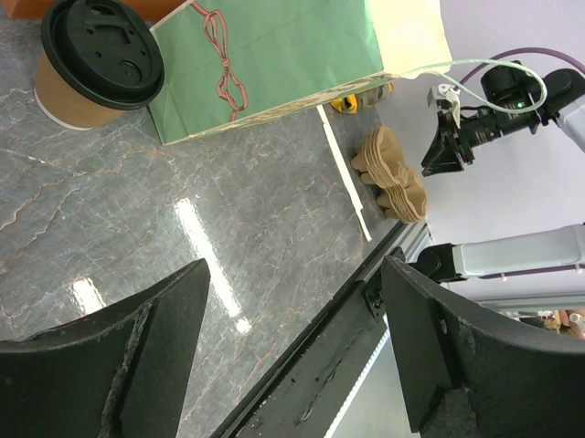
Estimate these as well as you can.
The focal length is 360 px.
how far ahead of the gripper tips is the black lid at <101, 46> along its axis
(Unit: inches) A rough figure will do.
7 in

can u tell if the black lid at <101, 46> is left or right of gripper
left

